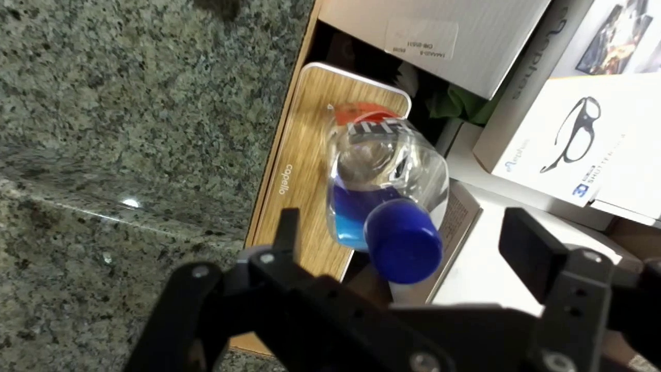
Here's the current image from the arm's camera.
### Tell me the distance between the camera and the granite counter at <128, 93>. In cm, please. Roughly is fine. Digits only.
46

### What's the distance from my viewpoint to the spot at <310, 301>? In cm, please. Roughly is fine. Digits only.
9

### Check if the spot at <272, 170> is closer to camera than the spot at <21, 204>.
yes

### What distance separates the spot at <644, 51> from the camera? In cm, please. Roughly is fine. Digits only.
24

